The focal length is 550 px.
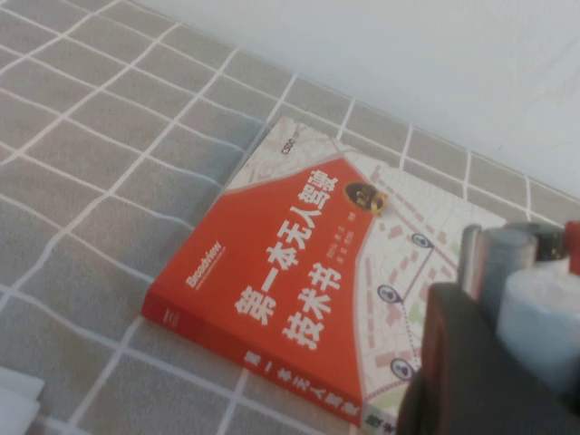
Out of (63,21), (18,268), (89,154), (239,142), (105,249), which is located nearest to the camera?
(18,268)

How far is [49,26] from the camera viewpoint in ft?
1.207

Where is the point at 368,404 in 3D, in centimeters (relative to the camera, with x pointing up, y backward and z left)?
(-7.1, -21.4, -3.3)

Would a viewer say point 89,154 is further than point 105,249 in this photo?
Yes

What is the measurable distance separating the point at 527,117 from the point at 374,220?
196mm

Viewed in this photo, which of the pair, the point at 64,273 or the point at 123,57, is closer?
the point at 64,273

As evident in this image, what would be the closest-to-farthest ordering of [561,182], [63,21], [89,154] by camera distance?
[89,154] < [63,21] < [561,182]

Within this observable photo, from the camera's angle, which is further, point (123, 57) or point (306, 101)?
point (306, 101)

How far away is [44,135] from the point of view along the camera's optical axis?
287 millimetres

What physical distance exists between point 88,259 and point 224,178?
9.6 cm

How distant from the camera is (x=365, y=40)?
41.3cm

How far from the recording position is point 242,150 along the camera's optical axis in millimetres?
333

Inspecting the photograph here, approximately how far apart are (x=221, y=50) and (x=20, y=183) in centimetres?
21.5

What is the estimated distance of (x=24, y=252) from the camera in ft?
0.753

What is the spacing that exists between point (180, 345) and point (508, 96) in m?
0.319

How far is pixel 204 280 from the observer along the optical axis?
0.231 meters

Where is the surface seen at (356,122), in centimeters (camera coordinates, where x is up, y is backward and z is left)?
(7.6, -41.1, -5.5)

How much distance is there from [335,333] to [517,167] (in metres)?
0.281

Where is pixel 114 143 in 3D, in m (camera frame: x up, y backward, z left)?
(0.044, -0.300, 0.092)

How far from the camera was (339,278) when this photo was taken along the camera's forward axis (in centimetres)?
25.8

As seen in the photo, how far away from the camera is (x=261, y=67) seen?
423mm

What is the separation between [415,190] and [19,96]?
235 millimetres

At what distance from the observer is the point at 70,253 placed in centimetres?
23.6
